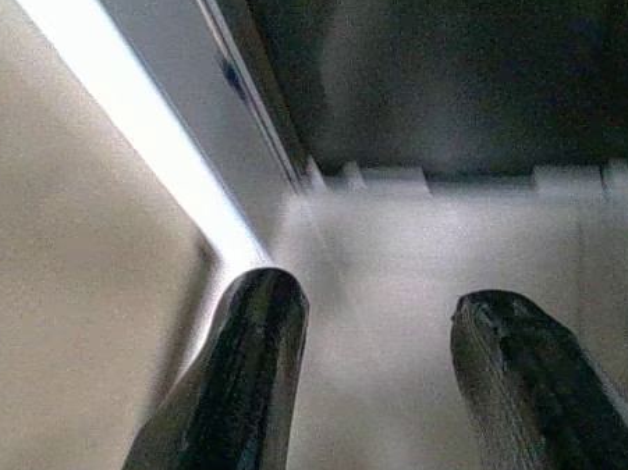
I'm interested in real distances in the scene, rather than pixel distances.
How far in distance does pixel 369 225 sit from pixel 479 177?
19.1 cm

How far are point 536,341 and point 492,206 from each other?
820mm

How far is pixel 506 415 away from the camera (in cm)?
7.4

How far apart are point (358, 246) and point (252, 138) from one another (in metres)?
0.236

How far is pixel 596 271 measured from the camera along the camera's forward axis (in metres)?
0.778

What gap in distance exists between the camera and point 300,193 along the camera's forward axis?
38.53 inches

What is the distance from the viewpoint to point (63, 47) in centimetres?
57.6

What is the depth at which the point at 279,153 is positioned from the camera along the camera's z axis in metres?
0.908

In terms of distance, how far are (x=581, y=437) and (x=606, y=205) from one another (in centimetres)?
85.5

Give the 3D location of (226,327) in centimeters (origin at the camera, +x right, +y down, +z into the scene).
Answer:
(-1.2, 1.3, 7.7)

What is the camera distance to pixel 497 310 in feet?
0.275

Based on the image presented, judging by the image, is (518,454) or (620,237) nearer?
(518,454)

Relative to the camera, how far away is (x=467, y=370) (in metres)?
0.094

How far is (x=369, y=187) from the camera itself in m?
0.948

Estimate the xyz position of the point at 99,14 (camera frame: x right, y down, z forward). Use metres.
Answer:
(-0.202, -0.208, 0.546)

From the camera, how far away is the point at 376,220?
911 mm

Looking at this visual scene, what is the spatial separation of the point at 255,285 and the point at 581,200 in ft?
2.759

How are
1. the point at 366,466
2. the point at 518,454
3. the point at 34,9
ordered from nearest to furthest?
the point at 518,454 < the point at 34,9 < the point at 366,466

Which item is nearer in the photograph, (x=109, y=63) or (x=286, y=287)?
(x=286, y=287)

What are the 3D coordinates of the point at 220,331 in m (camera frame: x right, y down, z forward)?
(-0.013, 0.013, 0.077)

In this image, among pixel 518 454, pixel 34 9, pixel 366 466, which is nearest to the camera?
pixel 518 454

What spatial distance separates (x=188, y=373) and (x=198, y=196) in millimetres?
755

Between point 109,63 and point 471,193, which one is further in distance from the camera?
point 471,193
